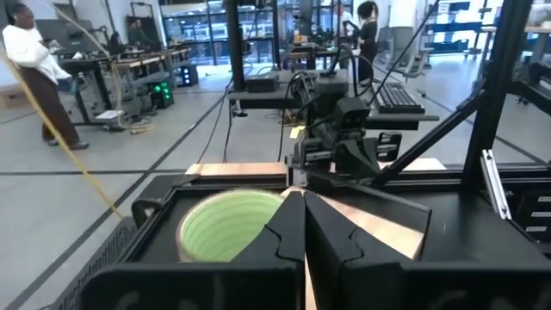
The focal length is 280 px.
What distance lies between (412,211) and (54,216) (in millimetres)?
2764

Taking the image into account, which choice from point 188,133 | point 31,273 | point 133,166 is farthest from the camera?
point 188,133

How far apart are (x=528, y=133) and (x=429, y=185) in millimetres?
3478

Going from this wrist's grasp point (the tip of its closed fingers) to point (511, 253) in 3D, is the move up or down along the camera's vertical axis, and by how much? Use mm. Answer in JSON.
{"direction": "down", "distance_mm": 149}

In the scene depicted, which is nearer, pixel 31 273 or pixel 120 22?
pixel 31 273

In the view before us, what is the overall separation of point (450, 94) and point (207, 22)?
4.065 meters

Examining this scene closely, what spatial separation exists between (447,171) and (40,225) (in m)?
2.725

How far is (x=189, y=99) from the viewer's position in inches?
207.03

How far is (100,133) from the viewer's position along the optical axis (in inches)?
164.66

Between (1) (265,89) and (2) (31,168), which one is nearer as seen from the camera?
(1) (265,89)

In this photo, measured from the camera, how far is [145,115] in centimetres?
471.7

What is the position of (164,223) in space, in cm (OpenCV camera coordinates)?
(-25.8, 14.8, 62.9)

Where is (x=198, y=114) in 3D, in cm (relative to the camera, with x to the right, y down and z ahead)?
(-132.6, -73.2, 465.2)

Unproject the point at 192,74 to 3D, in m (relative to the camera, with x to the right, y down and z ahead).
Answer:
(-1.603, -1.565, 5.214)

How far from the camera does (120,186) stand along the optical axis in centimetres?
261.7

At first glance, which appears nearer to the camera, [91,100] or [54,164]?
[54,164]

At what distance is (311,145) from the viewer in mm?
464

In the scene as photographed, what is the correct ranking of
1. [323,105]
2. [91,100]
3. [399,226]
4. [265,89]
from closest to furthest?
[399,226]
[323,105]
[265,89]
[91,100]

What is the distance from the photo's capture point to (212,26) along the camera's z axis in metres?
4.949

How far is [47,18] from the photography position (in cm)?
362.8

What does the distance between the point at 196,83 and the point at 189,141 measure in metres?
2.182

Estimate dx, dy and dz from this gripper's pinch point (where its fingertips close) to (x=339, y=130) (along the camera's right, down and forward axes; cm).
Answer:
(9.7, -6.7, 37.6)

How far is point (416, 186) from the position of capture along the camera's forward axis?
0.694 meters

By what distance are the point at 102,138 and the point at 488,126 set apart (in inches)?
174.67

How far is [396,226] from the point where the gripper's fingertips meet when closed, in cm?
28.5

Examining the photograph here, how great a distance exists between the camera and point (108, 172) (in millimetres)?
2915

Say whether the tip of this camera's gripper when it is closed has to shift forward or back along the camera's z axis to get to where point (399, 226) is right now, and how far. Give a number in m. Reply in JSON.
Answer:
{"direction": "forward", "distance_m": 0.239}
